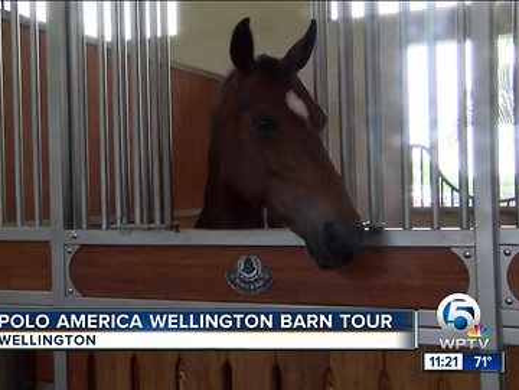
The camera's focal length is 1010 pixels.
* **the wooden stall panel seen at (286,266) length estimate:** 1.17m.
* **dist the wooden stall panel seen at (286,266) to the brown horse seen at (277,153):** 0.33m.
